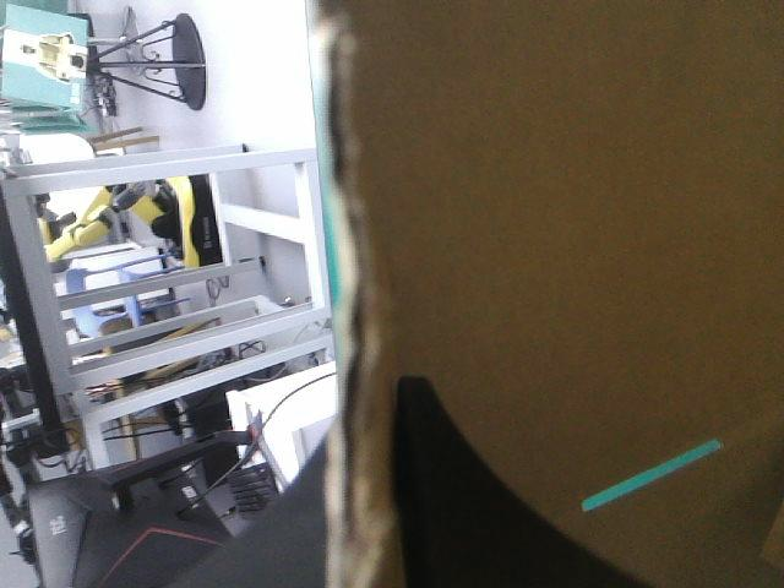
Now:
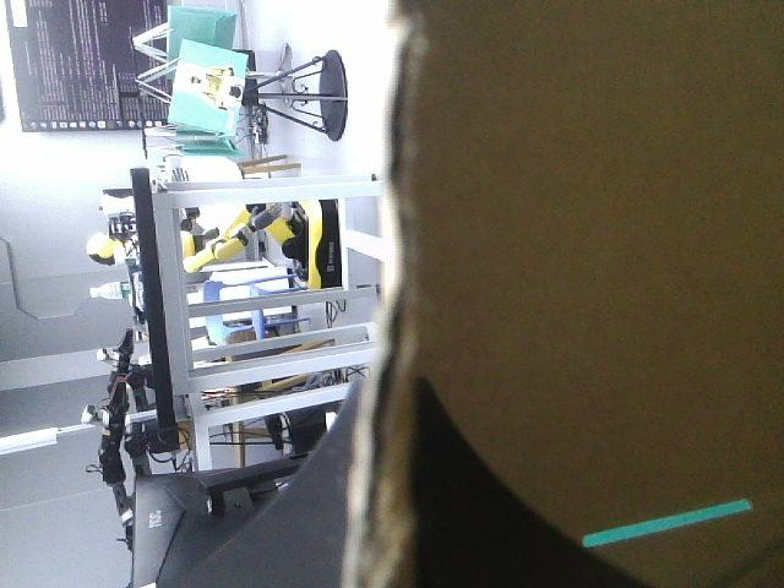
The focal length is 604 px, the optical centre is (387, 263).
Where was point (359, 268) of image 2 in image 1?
[240, 242]
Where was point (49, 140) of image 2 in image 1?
out of view
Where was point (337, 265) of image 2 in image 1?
[215, 240]
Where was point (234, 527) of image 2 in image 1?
[143, 519]
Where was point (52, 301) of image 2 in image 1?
out of view
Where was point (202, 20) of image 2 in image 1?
out of view
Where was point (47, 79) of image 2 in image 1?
out of view
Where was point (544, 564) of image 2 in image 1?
on the gripper
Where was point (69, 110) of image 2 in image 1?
out of view
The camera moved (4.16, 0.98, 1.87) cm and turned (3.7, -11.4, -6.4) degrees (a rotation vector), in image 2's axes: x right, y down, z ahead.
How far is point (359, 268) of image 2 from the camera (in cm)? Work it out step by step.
Same point in image 1: (240, 242)
Lens distortion: small
Corrected for the turn = (240, 242) rotated by (-3.7, 11.4, 6.4) degrees = (364, 272)
Parallax in x = 364 - 359 = 5 px, too small to triangulate
Estimated depth ≈ 421.4 cm
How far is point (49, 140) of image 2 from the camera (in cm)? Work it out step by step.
Same point in image 1: out of view, so can't triangulate
Estimated depth ≈ 434.5 cm
